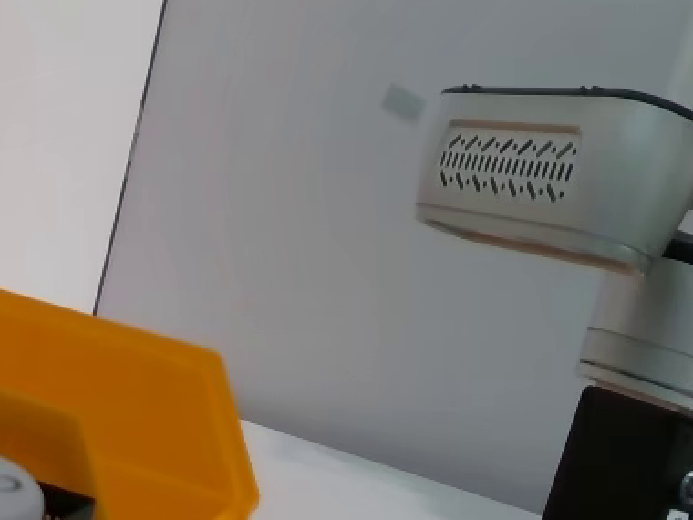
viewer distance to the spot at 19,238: 0.760 m
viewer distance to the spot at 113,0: 0.787 m
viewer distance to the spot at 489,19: 0.815 m
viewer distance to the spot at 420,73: 0.829 m
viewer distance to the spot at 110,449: 0.520 m
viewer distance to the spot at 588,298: 0.824 m
